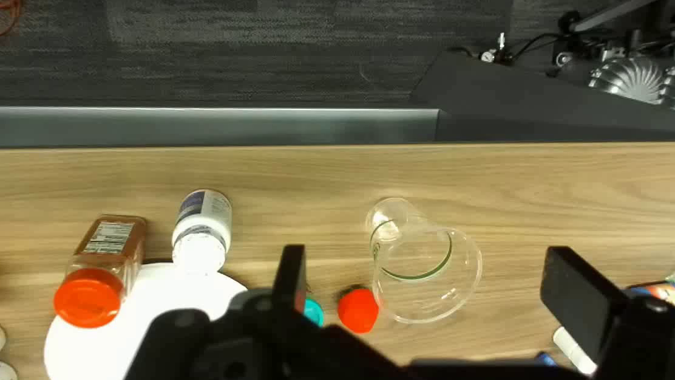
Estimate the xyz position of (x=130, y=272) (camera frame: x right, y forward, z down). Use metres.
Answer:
(-0.168, 0.362, 0.067)

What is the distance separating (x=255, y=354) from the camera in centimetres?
11.0

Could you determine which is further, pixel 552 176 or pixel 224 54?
pixel 224 54

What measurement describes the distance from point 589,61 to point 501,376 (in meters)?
1.218

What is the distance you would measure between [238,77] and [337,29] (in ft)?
1.137

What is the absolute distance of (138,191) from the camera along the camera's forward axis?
1.316ft

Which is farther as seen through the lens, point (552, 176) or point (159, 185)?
point (552, 176)

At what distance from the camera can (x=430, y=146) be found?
1.449ft

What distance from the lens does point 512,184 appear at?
477 mm

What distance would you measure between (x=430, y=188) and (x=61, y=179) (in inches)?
13.43

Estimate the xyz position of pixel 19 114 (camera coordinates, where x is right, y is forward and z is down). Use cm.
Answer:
(-79.9, 113.4, -18.9)

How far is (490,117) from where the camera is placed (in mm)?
1093

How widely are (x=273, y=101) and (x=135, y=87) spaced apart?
417 mm

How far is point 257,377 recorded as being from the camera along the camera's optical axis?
114 millimetres

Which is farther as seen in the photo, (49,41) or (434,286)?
(49,41)

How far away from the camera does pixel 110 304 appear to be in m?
0.319

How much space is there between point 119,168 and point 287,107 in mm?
928

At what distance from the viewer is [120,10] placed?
1285 mm

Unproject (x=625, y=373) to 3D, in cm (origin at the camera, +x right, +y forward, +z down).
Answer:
(5.4, 8.2, 3.4)

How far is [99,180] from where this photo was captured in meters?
0.392

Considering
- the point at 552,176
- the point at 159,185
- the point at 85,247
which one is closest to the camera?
the point at 85,247

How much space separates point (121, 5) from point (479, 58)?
1.067m

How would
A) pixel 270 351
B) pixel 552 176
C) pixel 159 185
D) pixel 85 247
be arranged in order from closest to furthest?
pixel 270 351, pixel 85 247, pixel 159 185, pixel 552 176
